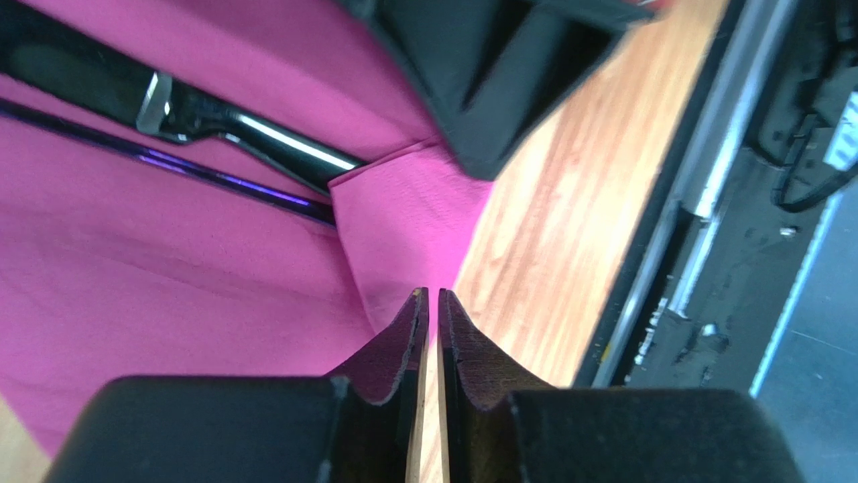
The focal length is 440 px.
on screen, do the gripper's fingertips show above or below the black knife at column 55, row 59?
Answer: below
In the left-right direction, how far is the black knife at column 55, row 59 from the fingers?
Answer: left 101 mm
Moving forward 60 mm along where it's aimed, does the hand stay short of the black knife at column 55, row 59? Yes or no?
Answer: no
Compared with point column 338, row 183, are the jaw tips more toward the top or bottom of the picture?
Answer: bottom
